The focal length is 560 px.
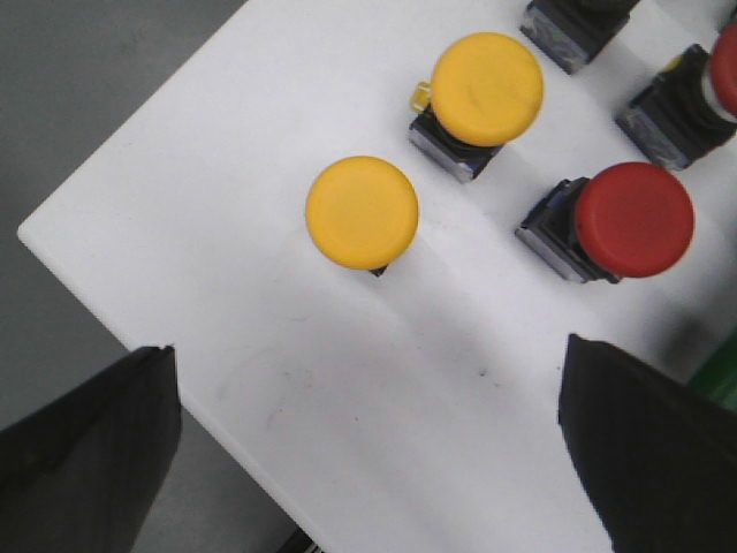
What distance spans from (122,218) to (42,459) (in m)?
0.212

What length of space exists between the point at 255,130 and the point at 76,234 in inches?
3.71

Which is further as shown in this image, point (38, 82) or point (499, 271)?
point (38, 82)

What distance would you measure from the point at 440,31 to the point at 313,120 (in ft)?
0.239

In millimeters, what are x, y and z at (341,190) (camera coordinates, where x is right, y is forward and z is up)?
(-9, 187, 20)

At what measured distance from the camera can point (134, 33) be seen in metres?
1.003

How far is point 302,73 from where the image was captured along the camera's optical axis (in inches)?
10.44

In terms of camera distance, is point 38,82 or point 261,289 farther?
point 38,82

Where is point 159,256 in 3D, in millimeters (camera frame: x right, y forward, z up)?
(-96, 260, -2)

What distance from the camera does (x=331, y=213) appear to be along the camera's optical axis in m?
0.186

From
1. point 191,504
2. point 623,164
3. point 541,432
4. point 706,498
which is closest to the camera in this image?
point 706,498

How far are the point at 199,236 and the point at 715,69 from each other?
21.3 centimetres

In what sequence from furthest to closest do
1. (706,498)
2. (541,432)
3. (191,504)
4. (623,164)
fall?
(191,504)
(541,432)
(623,164)
(706,498)

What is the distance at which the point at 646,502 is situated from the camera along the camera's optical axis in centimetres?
8.3

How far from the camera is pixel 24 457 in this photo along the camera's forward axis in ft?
0.217

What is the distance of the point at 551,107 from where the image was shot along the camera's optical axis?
0.264 metres

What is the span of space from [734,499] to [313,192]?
144mm

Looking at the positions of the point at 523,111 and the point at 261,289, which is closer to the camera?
the point at 523,111

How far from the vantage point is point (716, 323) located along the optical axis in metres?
0.258

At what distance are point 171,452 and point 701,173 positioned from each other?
25.7 centimetres

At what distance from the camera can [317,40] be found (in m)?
0.266

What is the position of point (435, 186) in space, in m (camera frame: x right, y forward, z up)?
(0.031, 0.262, 0.030)

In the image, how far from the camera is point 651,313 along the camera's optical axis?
25.8cm
